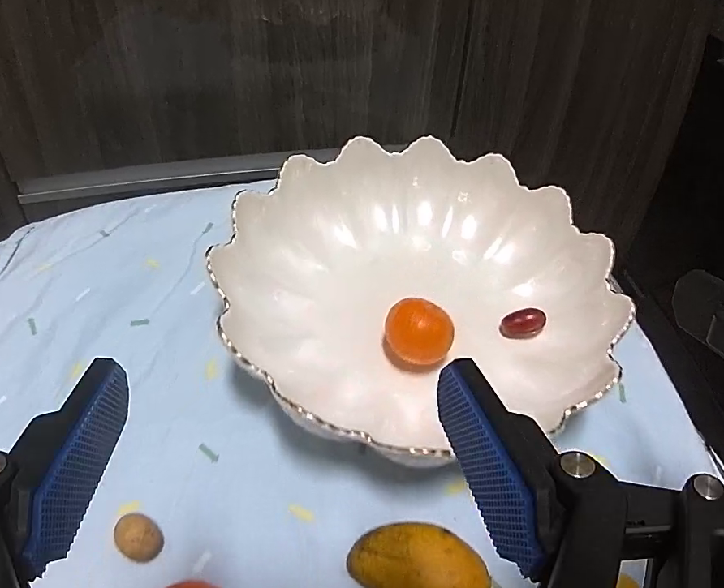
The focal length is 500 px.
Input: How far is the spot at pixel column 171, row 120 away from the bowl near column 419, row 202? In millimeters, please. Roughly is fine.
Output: 313
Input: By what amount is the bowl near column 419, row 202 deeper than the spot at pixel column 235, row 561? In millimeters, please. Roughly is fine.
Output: 176
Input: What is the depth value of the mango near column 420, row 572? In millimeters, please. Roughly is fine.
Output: 220
